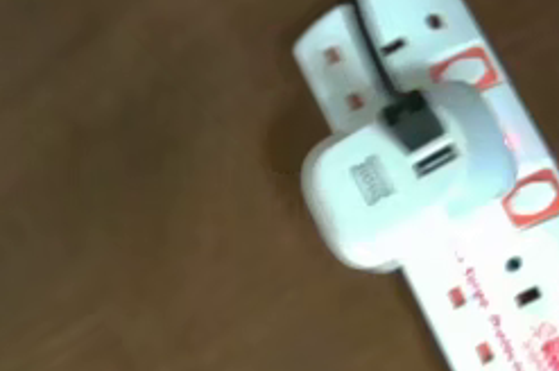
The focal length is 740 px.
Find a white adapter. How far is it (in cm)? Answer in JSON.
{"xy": [385, 188], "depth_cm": 25.0}
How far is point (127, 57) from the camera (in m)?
0.368
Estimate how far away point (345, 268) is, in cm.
31.5
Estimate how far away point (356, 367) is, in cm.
31.0
